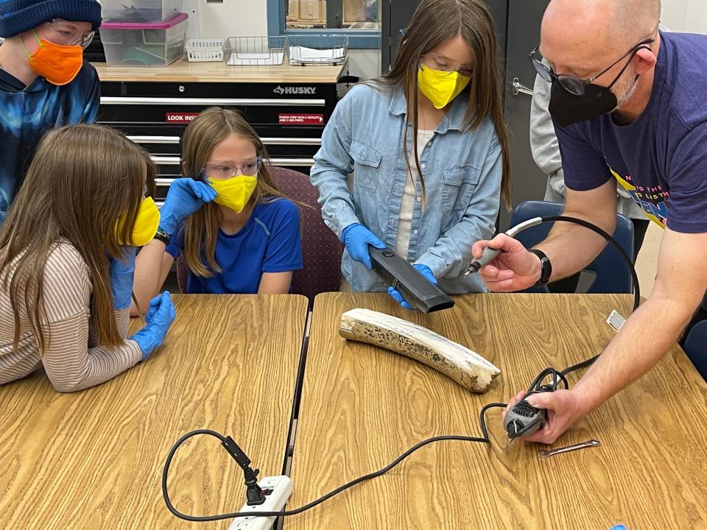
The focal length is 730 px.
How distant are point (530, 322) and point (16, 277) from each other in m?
1.07

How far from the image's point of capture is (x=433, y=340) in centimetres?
144

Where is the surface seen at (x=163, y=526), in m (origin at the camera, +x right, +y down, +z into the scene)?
(-0.27, 0.38, 1.04)

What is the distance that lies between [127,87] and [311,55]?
2.94 ft

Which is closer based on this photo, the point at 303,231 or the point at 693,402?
the point at 693,402

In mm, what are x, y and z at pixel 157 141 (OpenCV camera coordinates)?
(-918, -577, 3396)

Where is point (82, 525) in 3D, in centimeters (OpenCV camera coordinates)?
(-39, 37, 104)

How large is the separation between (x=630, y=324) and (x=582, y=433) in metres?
0.21

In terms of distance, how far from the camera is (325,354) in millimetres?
1507

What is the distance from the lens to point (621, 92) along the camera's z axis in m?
1.28

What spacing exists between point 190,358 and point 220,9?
287cm

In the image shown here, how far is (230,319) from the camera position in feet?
5.45

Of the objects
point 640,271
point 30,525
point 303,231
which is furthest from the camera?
point 640,271

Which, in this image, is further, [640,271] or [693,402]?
[640,271]

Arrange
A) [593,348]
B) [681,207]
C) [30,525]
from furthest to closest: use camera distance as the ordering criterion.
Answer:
1. [593,348]
2. [681,207]
3. [30,525]

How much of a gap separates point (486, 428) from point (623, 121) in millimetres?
637

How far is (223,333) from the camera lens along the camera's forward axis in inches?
62.9

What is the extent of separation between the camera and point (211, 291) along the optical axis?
2020mm

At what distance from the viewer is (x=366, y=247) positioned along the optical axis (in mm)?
1677

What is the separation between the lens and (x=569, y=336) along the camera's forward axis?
1.58 metres

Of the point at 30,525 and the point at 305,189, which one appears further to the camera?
the point at 305,189

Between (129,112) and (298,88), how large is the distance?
80cm

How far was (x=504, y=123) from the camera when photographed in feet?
5.93
